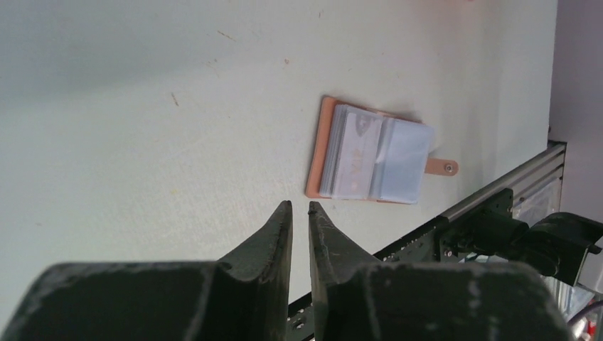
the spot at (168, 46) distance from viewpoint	9.0 inches.
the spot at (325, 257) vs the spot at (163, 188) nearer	The spot at (325, 257).
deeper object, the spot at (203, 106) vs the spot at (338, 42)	The spot at (338, 42).
